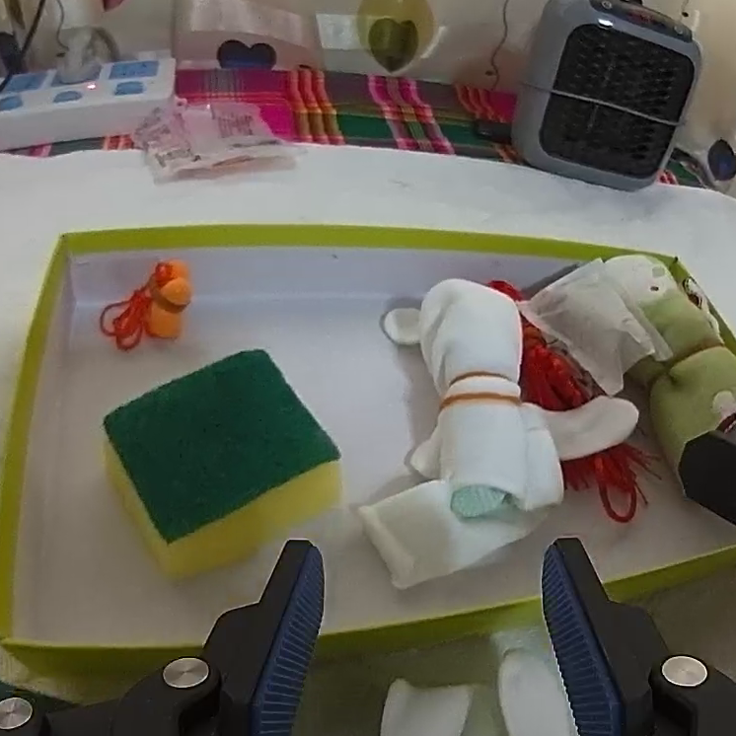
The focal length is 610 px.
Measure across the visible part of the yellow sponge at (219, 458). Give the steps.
Physical size ≈ 5.3 cm
Endpoints: (176, 380), (266, 541)
Size in the image = √((266 - 176)² + (541 - 380)²) = 184 px
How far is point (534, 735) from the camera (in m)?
0.13
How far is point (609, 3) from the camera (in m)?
0.32
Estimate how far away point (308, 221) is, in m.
0.29
